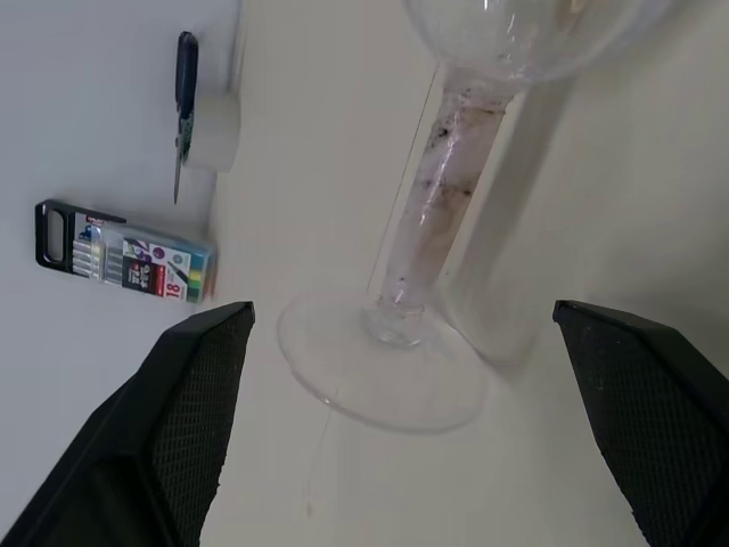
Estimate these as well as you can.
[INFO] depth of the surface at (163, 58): 45.8 cm
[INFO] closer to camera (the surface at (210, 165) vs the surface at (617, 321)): the surface at (617, 321)
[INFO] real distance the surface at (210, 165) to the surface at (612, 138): 42.8 cm
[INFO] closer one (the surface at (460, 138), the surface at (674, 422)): the surface at (674, 422)
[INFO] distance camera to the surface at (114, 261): 49.1 cm
